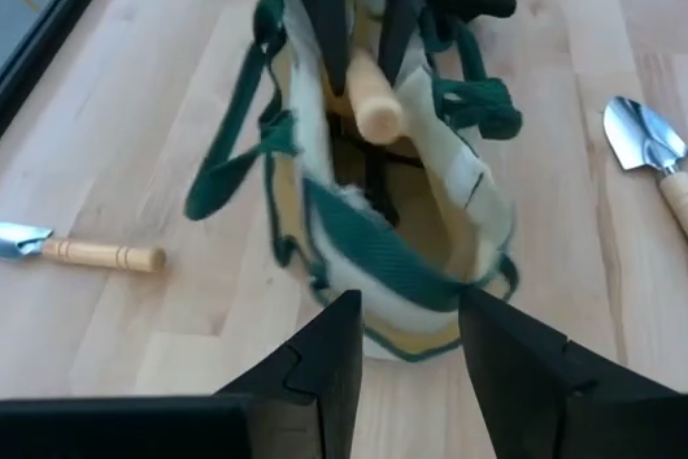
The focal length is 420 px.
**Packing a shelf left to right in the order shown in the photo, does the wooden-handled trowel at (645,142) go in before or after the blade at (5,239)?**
after

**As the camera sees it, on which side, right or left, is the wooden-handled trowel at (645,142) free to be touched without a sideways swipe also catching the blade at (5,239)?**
right

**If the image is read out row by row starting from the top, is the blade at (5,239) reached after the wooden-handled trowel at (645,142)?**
yes

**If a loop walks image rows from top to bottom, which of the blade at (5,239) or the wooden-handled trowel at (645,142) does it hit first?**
the wooden-handled trowel

